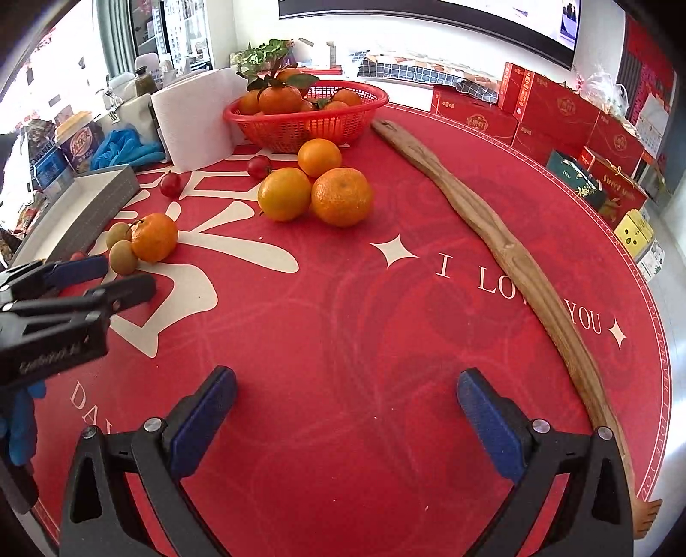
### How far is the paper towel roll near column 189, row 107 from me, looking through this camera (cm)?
17.0cm

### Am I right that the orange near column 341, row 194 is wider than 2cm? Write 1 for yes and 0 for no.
1

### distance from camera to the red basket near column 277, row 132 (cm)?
19.6cm

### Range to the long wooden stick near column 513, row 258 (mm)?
146mm

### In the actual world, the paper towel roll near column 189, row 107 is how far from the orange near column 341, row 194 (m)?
0.188m

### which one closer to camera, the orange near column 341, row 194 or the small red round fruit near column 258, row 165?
The orange

